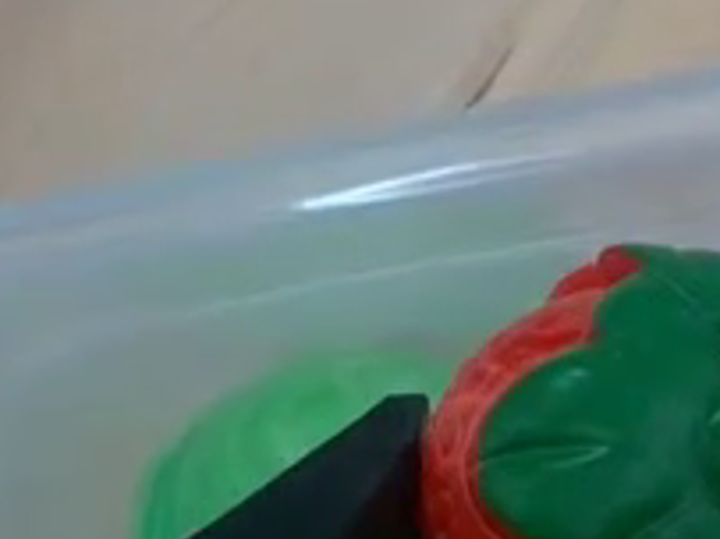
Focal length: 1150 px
camera depth of the green cap at x=661, y=523 = 81 millimeters
the green ball at x=232, y=441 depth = 192 millimeters
pixel x=150, y=370 depth estimate = 202 millimeters
depth to pixel x=498, y=523 = 86 millimeters
